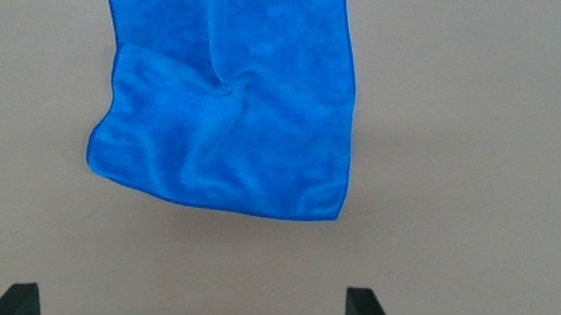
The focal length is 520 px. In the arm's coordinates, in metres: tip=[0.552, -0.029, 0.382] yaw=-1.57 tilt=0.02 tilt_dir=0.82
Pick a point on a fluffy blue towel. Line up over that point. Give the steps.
Fluffy blue towel: at (230, 117)
Where the gripper would land: (222, 128)
Gap right in the picture ≈ 0.008 m
Gap up in the picture ≈ 0.012 m
Picture right, in the arm's axes = (cos(yaw), sin(yaw)) = (cos(-1.57), sin(-1.57)) = (0.001, -1.000)
Picture up, in the arm's axes = (-sin(yaw), cos(yaw)) = (1.000, 0.001)
Move = gap right * picture right + gap up * picture up = 0.008 * (0.001, -1.000) + 0.012 * (1.000, 0.001) = (0.012, -0.008) m
Target = tip + move = (0.552, -0.029) + (0.012, -0.008) = (0.564, -0.037) m
Length of the move = sqrt(0.012^2 + (-0.008)^2) = 0.014 m
Lined up before the move (within 0.02 m)? 0.014 < 0.02, so yes
